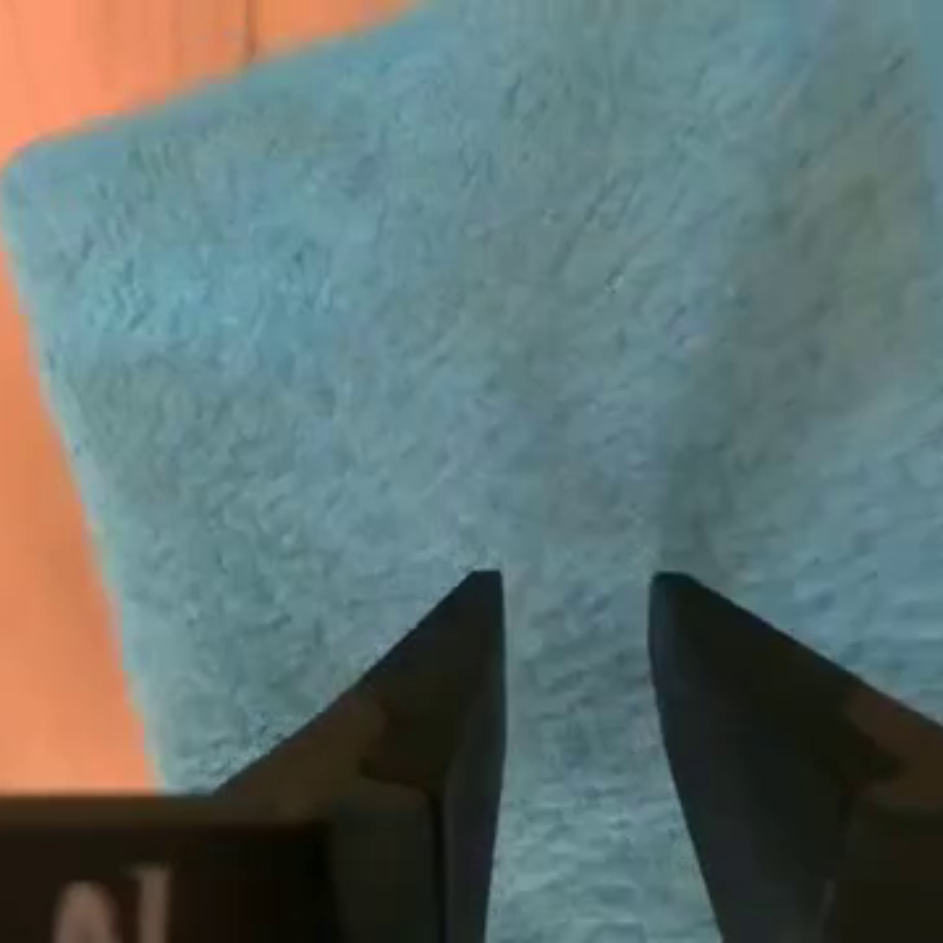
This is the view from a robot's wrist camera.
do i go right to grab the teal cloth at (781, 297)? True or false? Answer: True
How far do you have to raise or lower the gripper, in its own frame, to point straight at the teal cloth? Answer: Up 0.040 m
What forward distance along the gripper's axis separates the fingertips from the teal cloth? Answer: 0.007 m
